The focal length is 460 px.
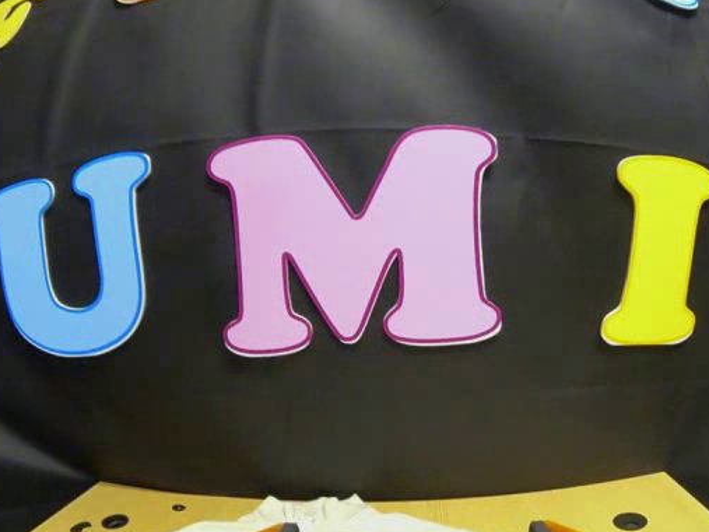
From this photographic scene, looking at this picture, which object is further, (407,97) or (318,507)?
(318,507)

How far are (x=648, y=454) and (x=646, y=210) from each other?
1.525 ft

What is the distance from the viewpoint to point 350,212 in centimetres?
53.8

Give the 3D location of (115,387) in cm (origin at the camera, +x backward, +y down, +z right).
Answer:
(-59.9, 19.2, -37.3)

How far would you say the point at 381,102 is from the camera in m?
0.538

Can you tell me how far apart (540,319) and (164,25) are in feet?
2.370

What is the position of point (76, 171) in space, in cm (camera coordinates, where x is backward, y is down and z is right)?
(-55.8, -17.3, -40.8)

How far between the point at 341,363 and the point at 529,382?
261mm

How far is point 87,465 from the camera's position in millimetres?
660

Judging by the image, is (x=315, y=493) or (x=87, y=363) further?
(x=315, y=493)

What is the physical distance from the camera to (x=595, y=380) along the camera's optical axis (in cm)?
56.2

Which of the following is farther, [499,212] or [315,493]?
[315,493]

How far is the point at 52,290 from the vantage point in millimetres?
568

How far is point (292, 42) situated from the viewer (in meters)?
0.533

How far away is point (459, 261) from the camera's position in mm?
542

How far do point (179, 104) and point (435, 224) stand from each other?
387 mm

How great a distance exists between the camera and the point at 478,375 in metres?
0.568

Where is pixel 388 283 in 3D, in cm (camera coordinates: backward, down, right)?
(-54.6, 2.4, 4.1)

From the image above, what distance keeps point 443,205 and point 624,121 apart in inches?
12.25

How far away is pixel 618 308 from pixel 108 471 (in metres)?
0.909

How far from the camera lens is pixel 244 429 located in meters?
0.611
